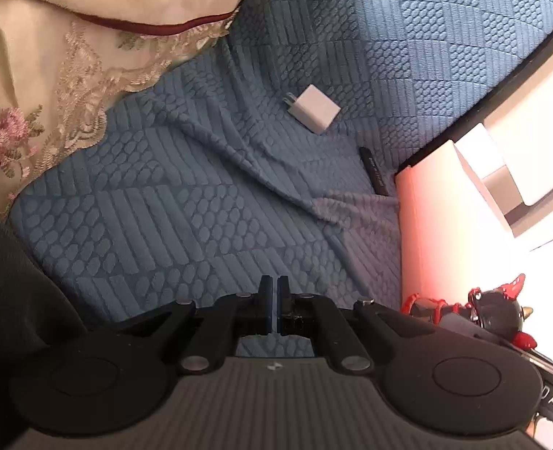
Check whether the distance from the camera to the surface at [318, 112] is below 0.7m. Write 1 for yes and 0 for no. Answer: 1
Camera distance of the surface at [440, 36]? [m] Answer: That's 0.252m.
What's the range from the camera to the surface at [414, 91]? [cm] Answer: Roughly 32.2cm.
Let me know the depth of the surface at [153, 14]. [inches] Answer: 5.3in.
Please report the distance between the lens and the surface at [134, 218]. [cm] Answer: 17.2cm or so.
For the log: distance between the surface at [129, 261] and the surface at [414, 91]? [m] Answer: My estimate is 0.403m.
